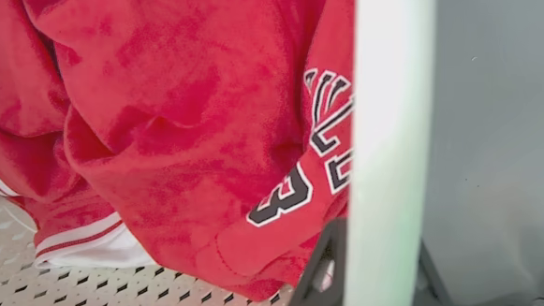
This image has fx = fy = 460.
**Question:** jersey visible? (yes/no)
**Answer:** yes

**Question:** distance camera the surface at (210, 160)
Answer in a sentence.
**Answer:** The camera is 0.19 meters from the surface at (210, 160).

**Question:** Checking: how far is the surface at (221, 149) from the surface at (284, 251)? Tell me briefly.
**Answer:** 0.05 meters or so.

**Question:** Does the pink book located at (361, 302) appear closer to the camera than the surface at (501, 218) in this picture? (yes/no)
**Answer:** I'd need a view that shows the pink book, and this one doesn't.

